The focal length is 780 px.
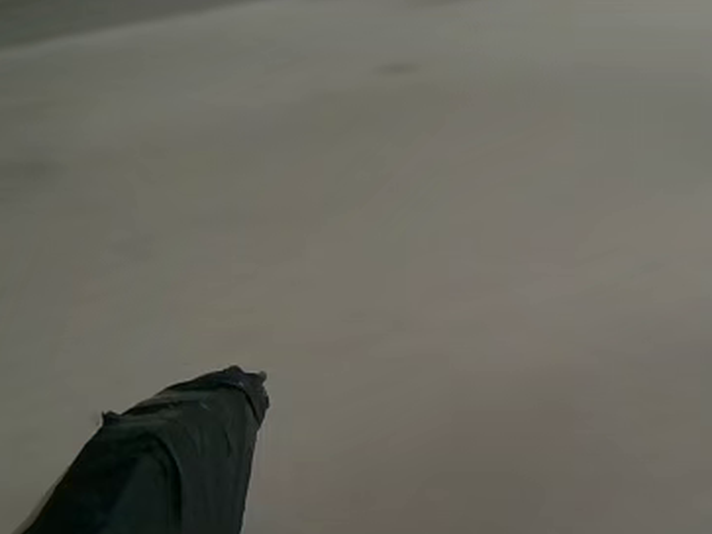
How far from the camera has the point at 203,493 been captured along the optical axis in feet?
0.261

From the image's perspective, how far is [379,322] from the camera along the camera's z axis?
0.535ft

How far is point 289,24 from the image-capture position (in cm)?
28.3

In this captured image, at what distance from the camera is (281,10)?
29.3 centimetres

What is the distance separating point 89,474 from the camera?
6.8cm

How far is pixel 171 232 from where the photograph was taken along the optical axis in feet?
0.639

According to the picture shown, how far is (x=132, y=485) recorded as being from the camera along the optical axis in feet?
0.220

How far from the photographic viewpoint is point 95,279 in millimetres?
182

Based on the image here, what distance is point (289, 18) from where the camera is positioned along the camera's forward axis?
0.286 meters
